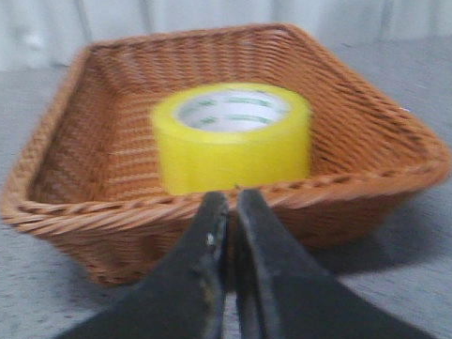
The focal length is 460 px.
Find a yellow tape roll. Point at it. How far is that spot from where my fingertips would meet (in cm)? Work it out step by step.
Where the fingertips would meet: at (227, 246), depth ≈ 11.6 cm
Yellow tape roll: at (232, 138), depth ≈ 28.5 cm
Forward = object depth − fingertip depth = 28.5 − 11.6 = 16.9 cm
Right of the fingertips ≈ 0.2 cm
Down from the fingertips ≈ -1.8 cm
Distance = √(forward² + right² + down²) = √(16.9² + 0.2² + (-1.8)²) = 17.0 cm
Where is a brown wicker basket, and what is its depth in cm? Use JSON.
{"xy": [69, 208], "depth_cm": 22.0}
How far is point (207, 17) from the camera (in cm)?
65.8
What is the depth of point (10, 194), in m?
0.239
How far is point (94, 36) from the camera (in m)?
0.650
